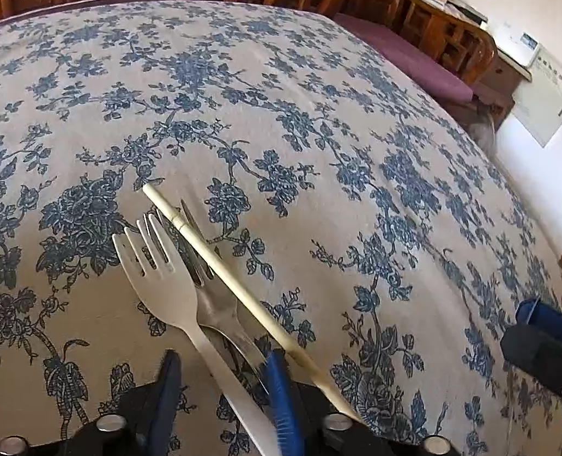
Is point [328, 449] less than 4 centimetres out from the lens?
No

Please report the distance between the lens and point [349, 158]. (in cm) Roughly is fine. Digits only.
24

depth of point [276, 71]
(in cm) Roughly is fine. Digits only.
31

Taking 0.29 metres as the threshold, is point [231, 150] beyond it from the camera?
No

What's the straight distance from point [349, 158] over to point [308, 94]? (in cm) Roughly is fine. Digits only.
9

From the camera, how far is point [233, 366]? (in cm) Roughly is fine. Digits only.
13

